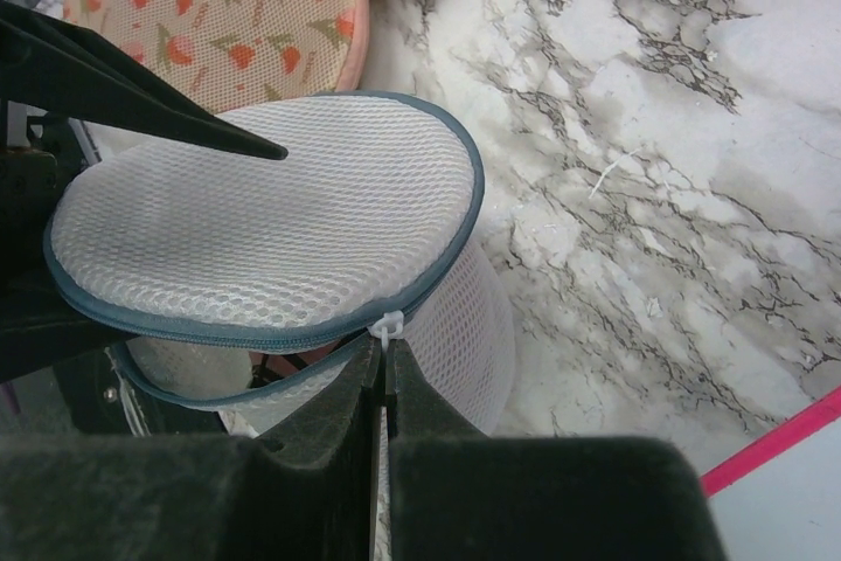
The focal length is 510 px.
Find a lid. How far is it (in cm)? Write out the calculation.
Pixel: (261, 223)
Edges: (67, 301), (479, 157)
Size in pixels = sqrt((479 - 67)^2 + (301 - 157)^2) = 436 px
True size ≈ 14.2 cm
Distance = focal length * true size / size in pixels = 510 * 14.2 / 436 = 16.6 cm
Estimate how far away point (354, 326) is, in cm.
14.2
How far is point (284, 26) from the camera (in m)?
0.347
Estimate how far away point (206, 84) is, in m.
0.365
